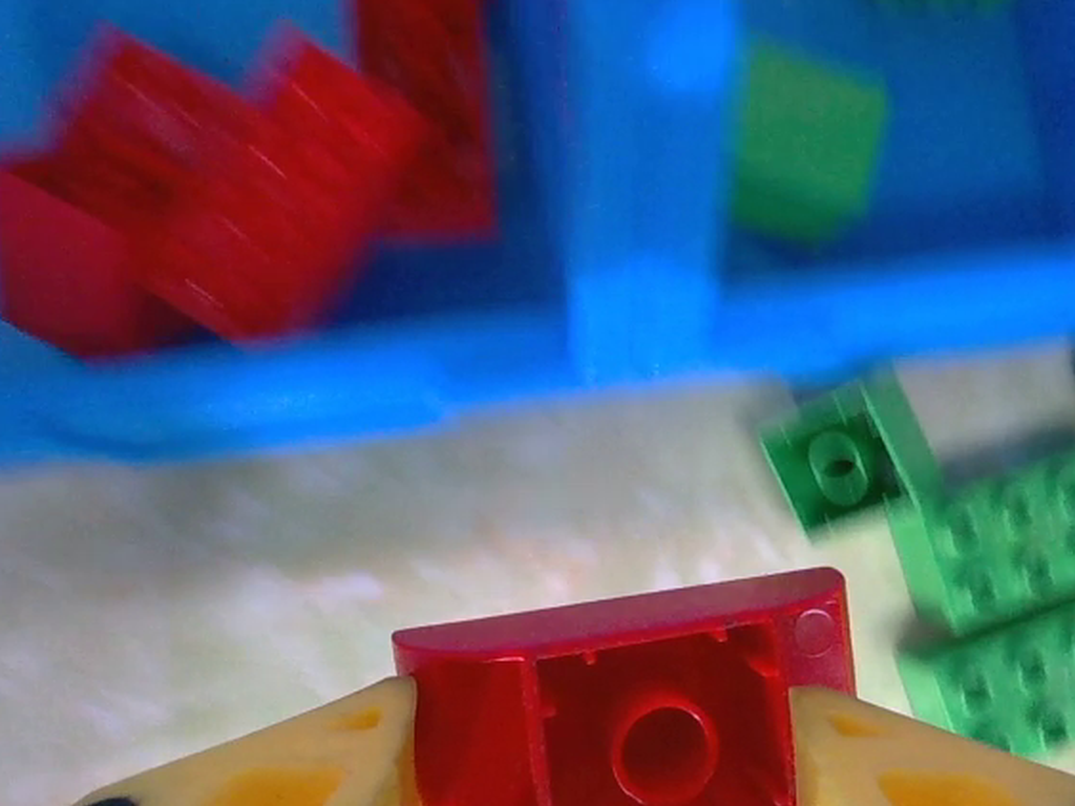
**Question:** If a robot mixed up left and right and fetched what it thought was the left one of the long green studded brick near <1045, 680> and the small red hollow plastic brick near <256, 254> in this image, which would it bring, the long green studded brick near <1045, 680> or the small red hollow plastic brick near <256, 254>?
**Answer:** the long green studded brick

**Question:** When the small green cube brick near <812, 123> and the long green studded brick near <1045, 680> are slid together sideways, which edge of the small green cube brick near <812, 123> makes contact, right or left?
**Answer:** right

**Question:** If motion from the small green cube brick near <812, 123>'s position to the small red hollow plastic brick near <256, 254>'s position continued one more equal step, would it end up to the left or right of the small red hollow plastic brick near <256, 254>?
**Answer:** left

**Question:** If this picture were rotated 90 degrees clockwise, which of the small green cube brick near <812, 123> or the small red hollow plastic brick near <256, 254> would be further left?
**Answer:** the small red hollow plastic brick

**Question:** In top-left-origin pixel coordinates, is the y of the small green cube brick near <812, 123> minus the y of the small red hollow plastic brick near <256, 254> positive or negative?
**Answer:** negative

